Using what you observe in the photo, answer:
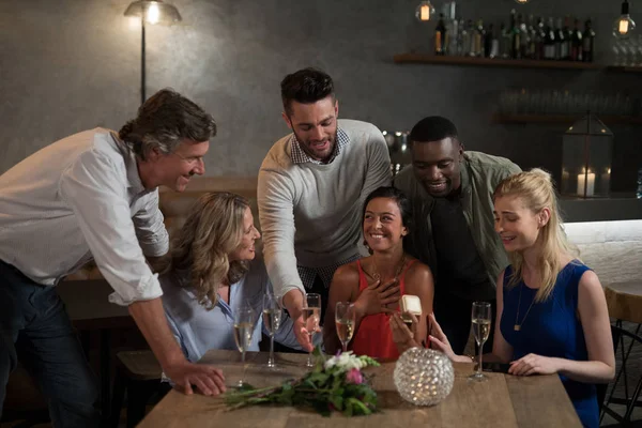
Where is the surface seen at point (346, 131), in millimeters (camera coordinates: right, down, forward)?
(93, -308, 3021)

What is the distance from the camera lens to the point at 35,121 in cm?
522

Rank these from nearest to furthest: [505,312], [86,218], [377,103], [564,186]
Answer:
[86,218], [505,312], [564,186], [377,103]

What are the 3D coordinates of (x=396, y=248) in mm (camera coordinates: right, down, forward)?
(259, 119, 2793)

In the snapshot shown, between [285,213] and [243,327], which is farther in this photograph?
[285,213]

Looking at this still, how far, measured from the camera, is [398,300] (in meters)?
2.70

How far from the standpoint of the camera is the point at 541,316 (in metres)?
2.42

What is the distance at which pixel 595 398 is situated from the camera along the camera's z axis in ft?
7.84

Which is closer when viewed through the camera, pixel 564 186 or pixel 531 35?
pixel 564 186

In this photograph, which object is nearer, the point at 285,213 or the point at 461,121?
the point at 285,213

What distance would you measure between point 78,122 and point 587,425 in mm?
3963

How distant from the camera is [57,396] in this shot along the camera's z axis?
2.44 m

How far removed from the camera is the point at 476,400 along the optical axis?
1993 mm

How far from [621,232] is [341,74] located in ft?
7.51

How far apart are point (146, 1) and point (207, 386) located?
3.74m

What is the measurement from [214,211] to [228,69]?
3083mm

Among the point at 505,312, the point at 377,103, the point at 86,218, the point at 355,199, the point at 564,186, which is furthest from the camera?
the point at 377,103

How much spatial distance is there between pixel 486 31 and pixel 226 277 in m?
4.08

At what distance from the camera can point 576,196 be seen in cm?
479

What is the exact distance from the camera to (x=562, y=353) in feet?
7.88

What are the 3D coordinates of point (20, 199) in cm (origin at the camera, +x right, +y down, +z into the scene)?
(-84, -4, 227)

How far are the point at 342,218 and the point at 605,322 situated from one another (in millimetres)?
1084

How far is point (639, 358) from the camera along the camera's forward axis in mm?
4730
